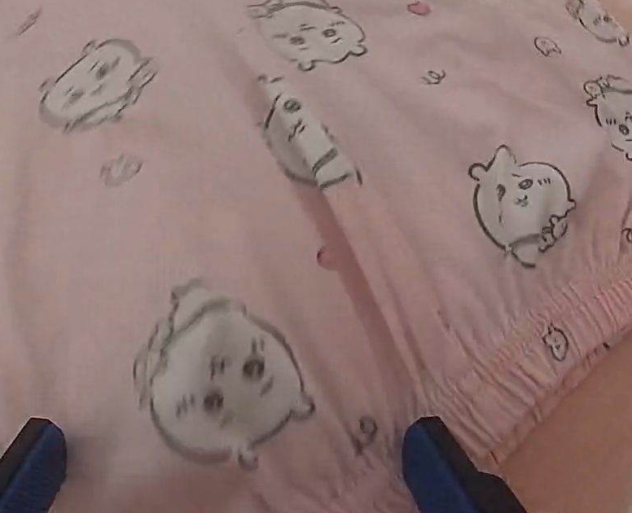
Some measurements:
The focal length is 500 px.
* **distant one of the surface at (388, 280), the surface at (102, 445):** The surface at (388, 280).
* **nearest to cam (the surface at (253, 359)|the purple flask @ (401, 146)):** No purple flask visible.
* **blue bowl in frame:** No.
* **the pink printed garment @ (157, 188) distance to camera:** 14.5 centimetres.
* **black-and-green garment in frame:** No.
